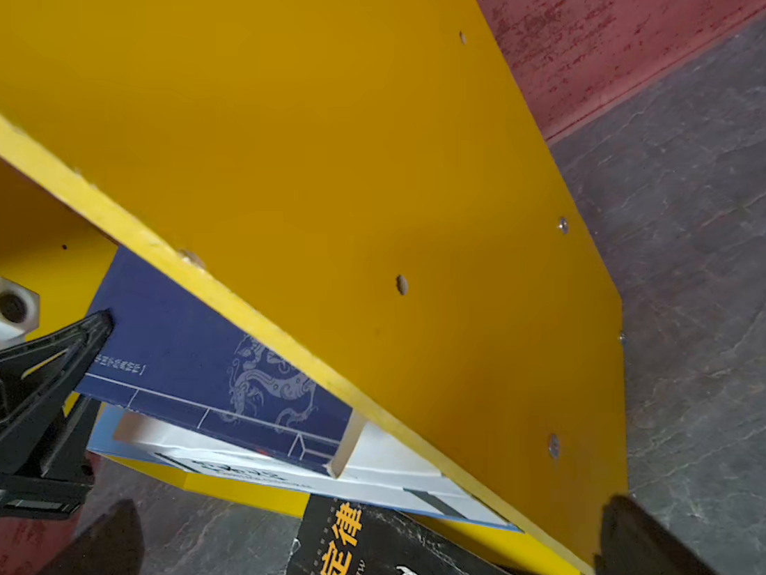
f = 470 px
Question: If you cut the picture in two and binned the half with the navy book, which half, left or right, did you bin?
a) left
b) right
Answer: a

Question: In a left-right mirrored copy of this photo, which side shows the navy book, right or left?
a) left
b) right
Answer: b

